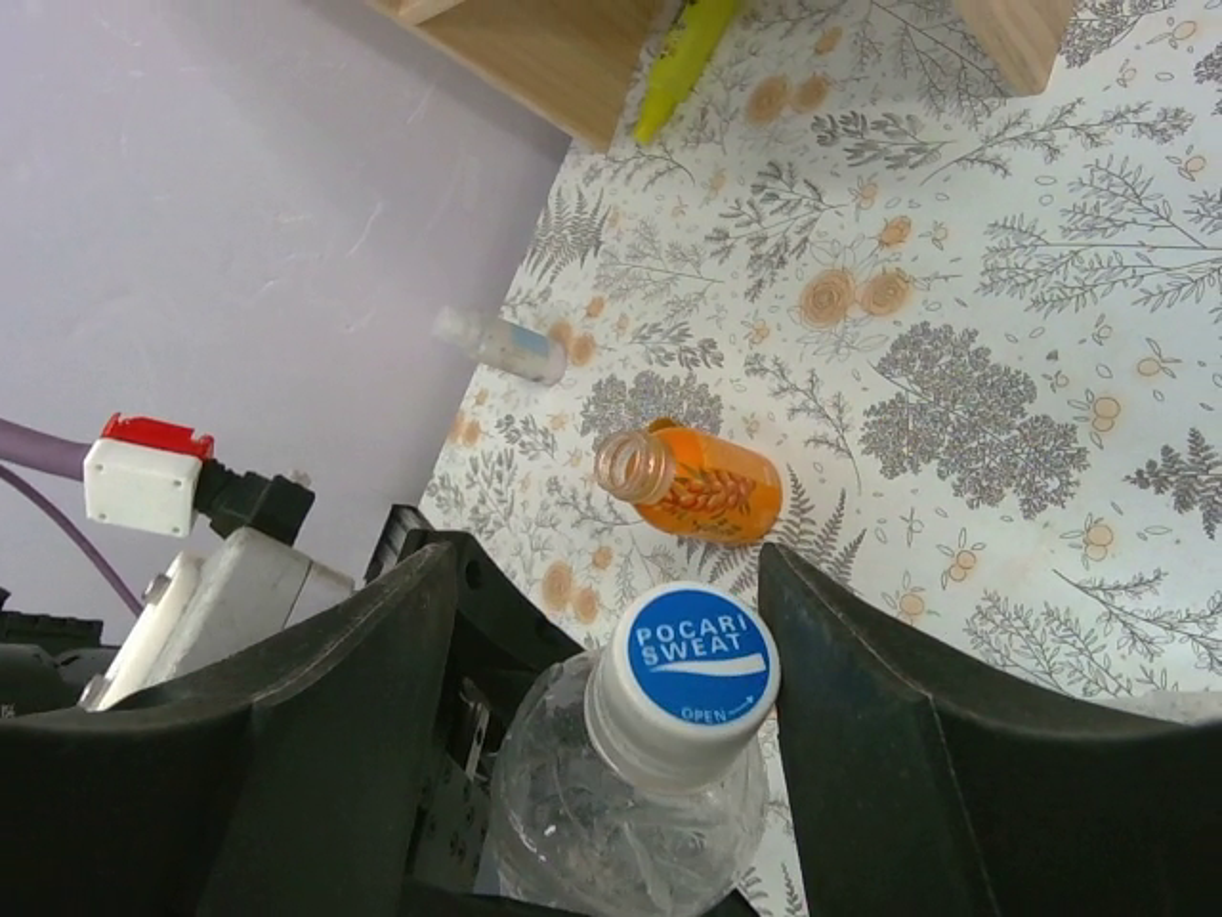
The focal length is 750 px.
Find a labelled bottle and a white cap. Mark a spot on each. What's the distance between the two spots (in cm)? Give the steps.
Labelled bottle: pixel (694, 486), depth ≈ 41.8 cm
White cap: pixel (680, 692), depth ≈ 11.5 cm
Gap in the image plane ≈ 4.2 cm
Depth gap = 41.8 - 11.5 = 30.3 cm
Distance = sqrt(gap in the image plane^2 + depth gap^2) = sqrt(4.2^2 + 30.3^2) = 30.6 cm
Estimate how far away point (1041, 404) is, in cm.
36.7
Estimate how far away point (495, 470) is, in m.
0.71
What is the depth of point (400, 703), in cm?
11.3
